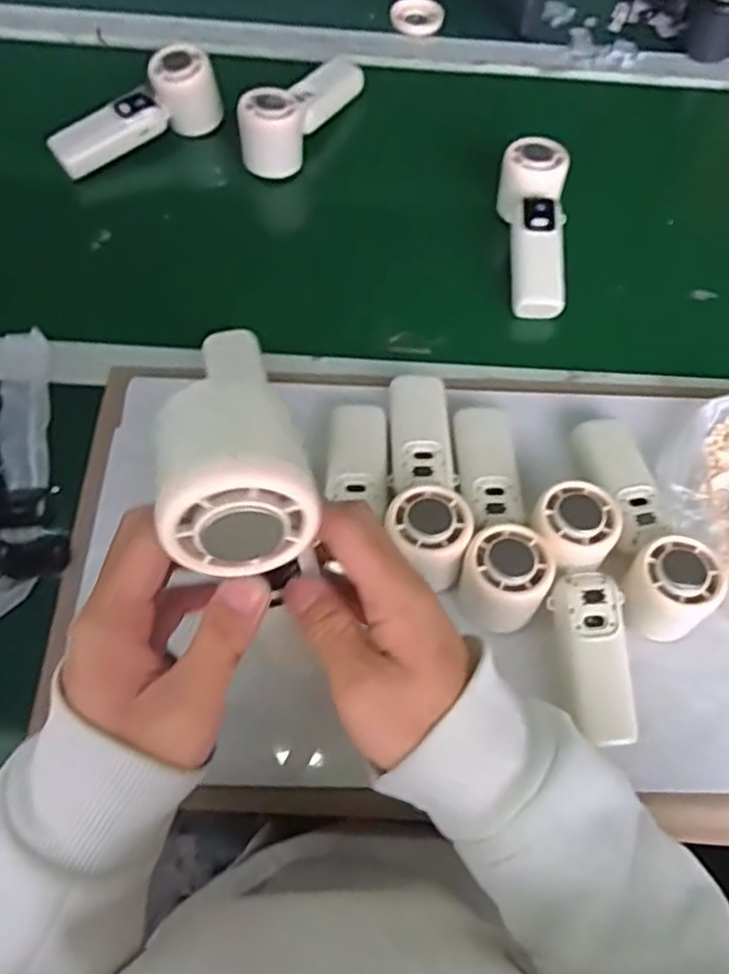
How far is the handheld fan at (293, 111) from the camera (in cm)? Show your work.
Endpoints: (238, 134), (364, 87)
Actual size ≈ 12.8 cm
Apparent size = √((364 - 238)² + (134 - 87)²) = 134 px
Focal length ≈ 680 px
Distance from the camera = focal length × actual size / apparent size = 680 × 12.8 / 134 = 65.0 cm
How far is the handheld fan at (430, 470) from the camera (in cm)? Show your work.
Endpoints: (433, 377), (433, 590)
Actual size ≈ 15.3 cm
Apparent size = 590 - 377 = 213 px
Distance from the camera = focal length × actual size / apparent size = 680 × 15.3 / 213 = 48.8 cm
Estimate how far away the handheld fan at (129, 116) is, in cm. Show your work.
Endpoints: (47, 140), (216, 80)
Actual size ≈ 16.8 cm
Apparent size = √((216 - 47)² + (140 - 80)²) = 179 px
Distance from the camera = focal length × actual size / apparent size = 680 × 16.8 / 179 = 63.8 cm
